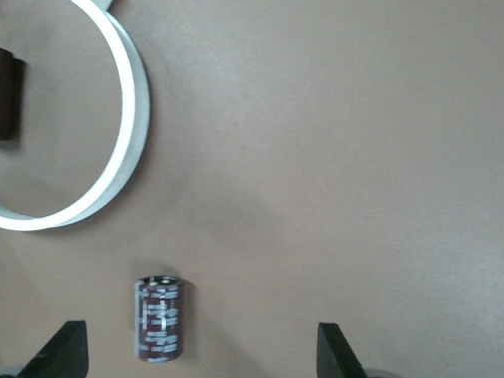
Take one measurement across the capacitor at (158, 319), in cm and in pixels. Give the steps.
Physical span ≈ 2.9 cm
Opposite edges: (135, 319), (182, 319)
Span in pixels = 182 − 135 = 47 px
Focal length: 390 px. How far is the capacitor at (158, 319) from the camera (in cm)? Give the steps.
Depth = focal length × physical span / span in pixels = 390 × 2.9 / 47 = 24.1 cm
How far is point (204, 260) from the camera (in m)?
0.25
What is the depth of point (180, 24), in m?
0.25
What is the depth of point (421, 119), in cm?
22.5
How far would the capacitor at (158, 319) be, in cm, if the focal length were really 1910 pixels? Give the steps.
Depth = focal length × physical span / span in pixels = 1910 × 2.9 / 47 = 117.9 cm
